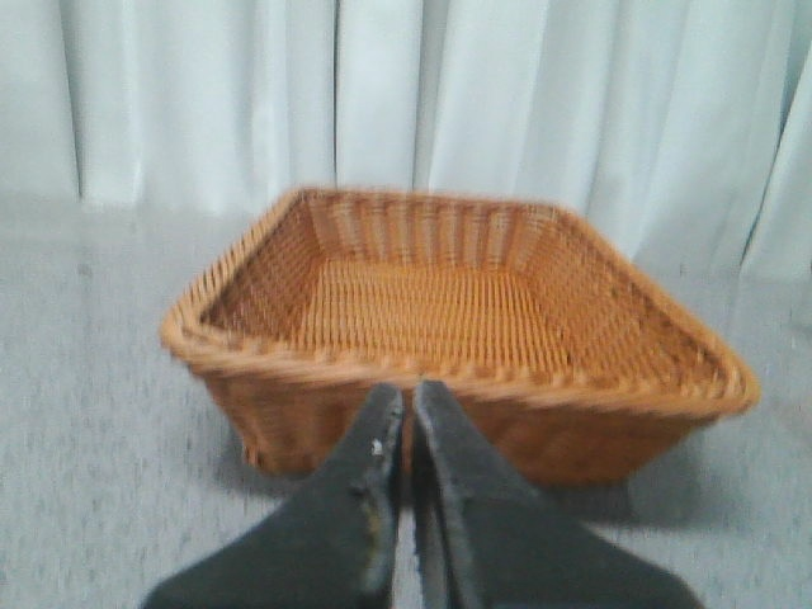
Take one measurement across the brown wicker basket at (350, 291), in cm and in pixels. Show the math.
True size ~ 24.2 cm
Edge pixels: (163, 324), (726, 347)
Size in the image = sqrt((726 - 163)**2 + (347 - 324)**2) = 563 px
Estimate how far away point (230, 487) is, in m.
0.265
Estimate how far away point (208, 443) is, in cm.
29.2
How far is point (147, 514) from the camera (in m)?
0.245
